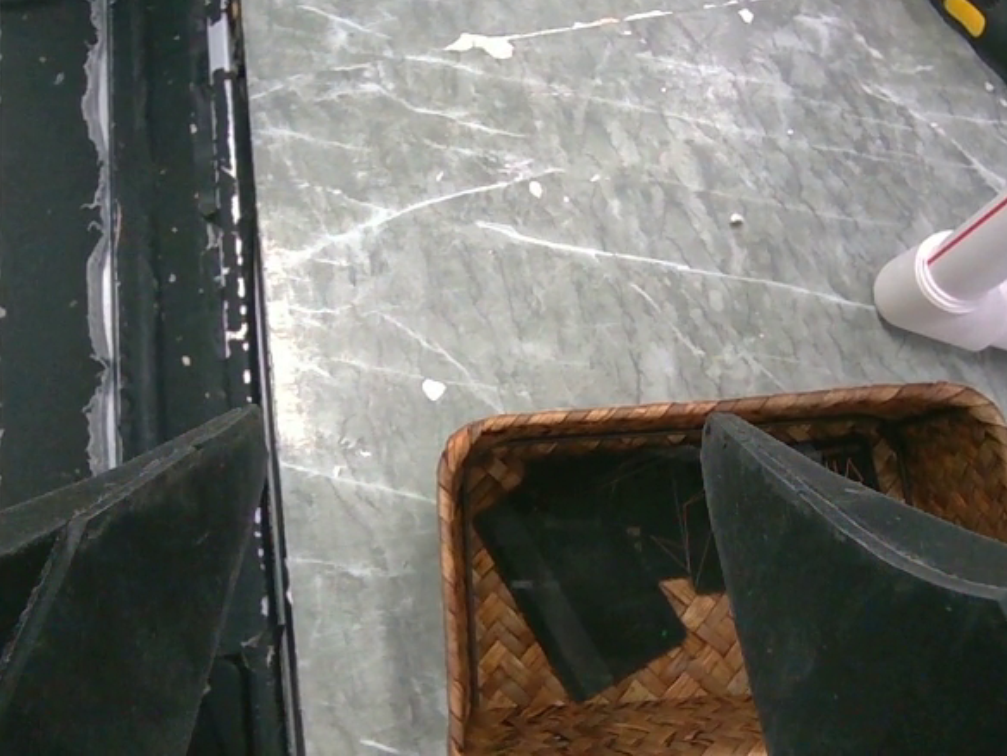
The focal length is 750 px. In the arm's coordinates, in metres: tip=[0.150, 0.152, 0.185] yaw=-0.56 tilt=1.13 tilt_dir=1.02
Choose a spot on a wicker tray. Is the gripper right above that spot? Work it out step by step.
Wicker tray: pixel (678, 708)
Going straight down, the gripper lands at: (510, 488)
Offset right in the image ~ 0.064 m
Offset up in the image ~ -0.084 m
Image right, in the arm's axes = (cos(yaw), sin(yaw)) = (cos(-0.56), sin(-0.56)) = (0.847, -0.531)
Image up, in the arm's axes = (-sin(yaw), cos(yaw)) = (0.531, 0.847)
Move = offset right * image right + offset up * image up = 0.064 * (0.847, -0.531) + (-0.084) * (0.531, 0.847) = (0.010, -0.105) m
New position = tip + move = (0.150, 0.152) + (0.010, -0.105) = (0.160, 0.047) m
Length of the move = sqrt(0.010**2 + (-0.105)**2) = 0.105 m
Lined up (within 0.02 m)? 0.105 >= 0.02, so no
